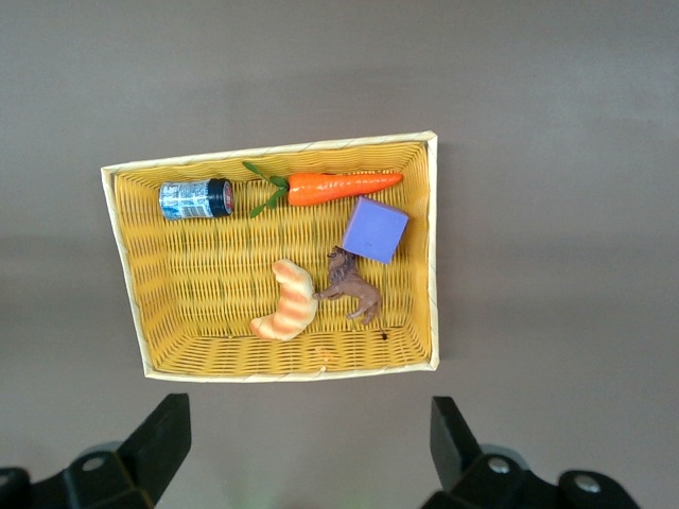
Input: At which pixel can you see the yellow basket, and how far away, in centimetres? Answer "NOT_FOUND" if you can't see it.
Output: (127, 266), 51 centimetres
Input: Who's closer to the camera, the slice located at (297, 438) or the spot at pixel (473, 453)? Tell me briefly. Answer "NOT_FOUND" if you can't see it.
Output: NOT_FOUND
